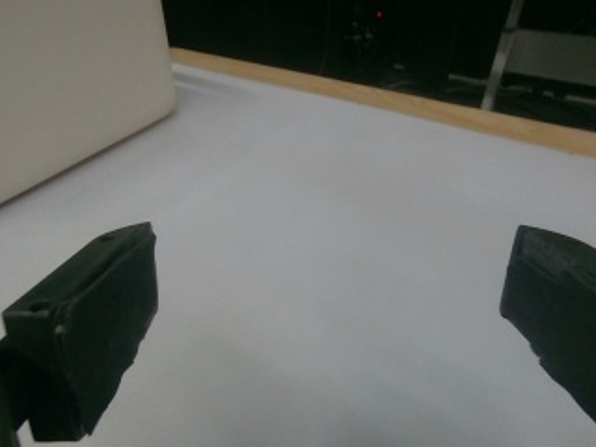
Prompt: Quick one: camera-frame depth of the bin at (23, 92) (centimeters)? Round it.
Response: 28 centimeters

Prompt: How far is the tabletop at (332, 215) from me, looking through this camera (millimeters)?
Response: 296 millimeters

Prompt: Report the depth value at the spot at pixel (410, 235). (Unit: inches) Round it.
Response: 11 inches

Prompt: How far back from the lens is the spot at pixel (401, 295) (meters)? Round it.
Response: 0.24 meters

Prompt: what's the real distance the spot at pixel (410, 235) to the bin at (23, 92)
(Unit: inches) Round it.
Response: 11 inches

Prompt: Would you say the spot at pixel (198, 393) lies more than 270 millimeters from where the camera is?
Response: no

